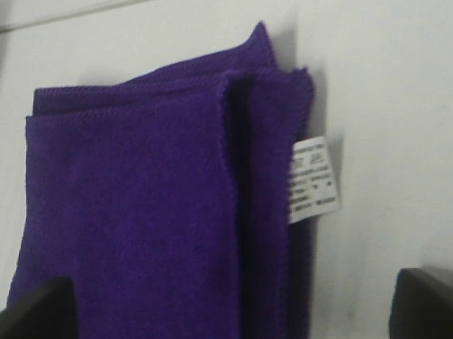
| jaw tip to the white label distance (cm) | 7 |
